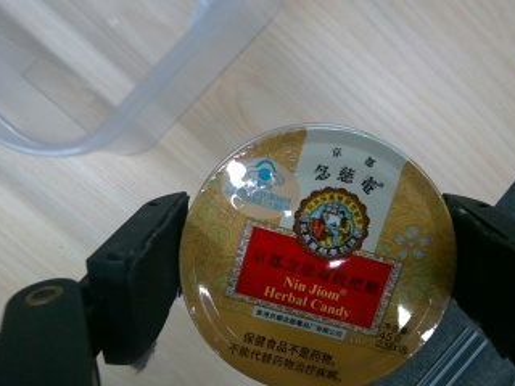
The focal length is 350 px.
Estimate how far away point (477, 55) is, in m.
0.271
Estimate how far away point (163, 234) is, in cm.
7.8
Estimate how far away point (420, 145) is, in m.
0.269
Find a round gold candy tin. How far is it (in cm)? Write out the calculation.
Position in the image: (317, 261)
Endpoints: (181, 254), (454, 254)
Size in pixels = 454 - 181 = 273 px
True size ~ 6.5 cm
Depth = focal length * true size / size in pixels = 350 * 6.5 / 273 = 8.3 cm
